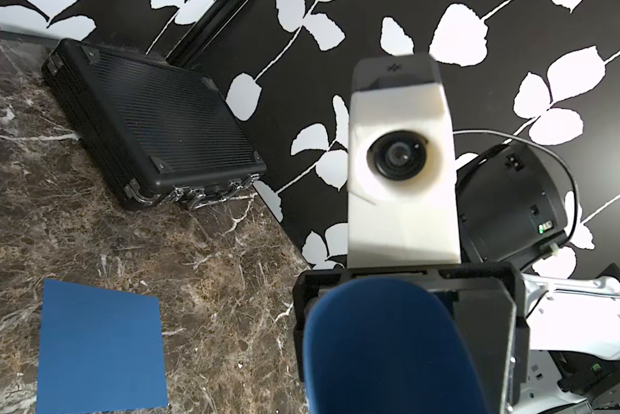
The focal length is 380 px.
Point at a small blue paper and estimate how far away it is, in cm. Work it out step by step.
Position in the image: (101, 340)
Endpoints: (101, 411), (108, 289)
Span in the image = √((108 - 101)² + (411 - 289)²) = 122 px
Real span ≈ 11.5 cm
Distance from the camera = focal length × real span / span in the image = 380 × 11.5 / 122 = 35.8 cm
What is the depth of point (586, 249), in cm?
74.2
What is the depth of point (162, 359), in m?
0.42
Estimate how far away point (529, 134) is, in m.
0.71
